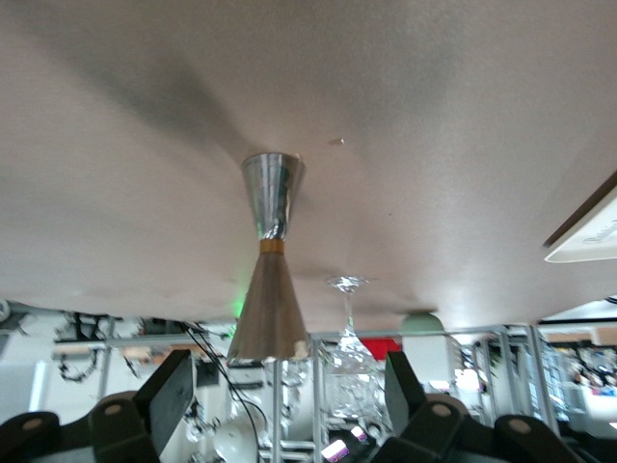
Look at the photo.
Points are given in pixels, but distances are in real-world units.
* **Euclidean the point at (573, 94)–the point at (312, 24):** 129 mm
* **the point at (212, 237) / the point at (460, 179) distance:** 232 mm
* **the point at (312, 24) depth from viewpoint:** 136 mm
